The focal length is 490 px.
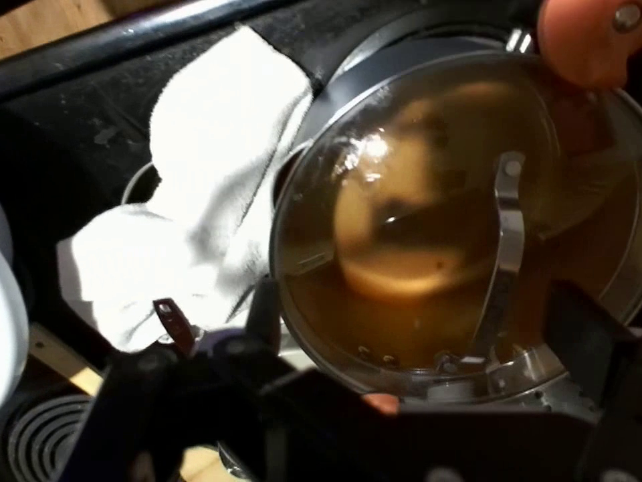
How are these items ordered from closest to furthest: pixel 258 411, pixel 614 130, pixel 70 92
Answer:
1. pixel 258 411
2. pixel 614 130
3. pixel 70 92

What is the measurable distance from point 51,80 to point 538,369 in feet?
1.294

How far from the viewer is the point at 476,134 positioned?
0.846 feet

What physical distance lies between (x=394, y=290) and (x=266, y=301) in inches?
7.69

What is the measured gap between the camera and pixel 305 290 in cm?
29.9

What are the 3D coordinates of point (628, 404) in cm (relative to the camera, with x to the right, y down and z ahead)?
(5.5, 3.0, 8.9)

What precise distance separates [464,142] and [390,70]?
5.5cm

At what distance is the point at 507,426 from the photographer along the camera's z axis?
0.092 m

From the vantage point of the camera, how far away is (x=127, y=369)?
0.104m

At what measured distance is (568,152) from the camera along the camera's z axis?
26.0 centimetres

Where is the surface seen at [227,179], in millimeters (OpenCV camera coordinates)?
(-66, -43, 342)

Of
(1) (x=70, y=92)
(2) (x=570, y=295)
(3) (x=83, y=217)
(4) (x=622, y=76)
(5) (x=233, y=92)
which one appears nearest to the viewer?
(2) (x=570, y=295)

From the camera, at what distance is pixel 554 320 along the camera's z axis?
15.3 cm

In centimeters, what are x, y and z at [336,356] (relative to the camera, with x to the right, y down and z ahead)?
(0.9, 7.2, 30.4)

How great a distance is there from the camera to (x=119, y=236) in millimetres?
353

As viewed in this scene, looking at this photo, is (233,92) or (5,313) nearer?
(5,313)

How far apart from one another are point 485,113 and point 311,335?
15.9 cm

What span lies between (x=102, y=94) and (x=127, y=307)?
16.5 cm

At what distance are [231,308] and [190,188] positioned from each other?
0.091 meters

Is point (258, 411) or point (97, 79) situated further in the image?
point (97, 79)

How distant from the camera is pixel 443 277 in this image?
319 mm

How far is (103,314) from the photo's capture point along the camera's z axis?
38.7cm

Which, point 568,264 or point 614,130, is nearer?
point 614,130
